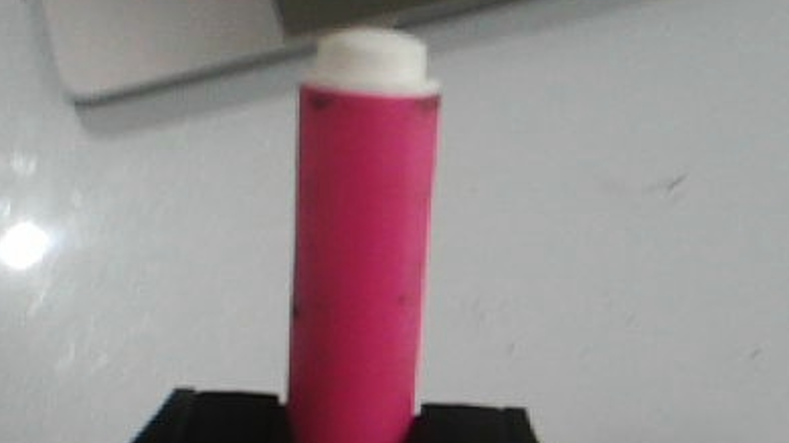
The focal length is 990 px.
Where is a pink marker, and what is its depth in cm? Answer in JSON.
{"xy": [371, 102], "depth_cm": 9.5}
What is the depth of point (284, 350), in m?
0.341
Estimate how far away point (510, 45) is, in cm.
39.4
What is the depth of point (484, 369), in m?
0.344
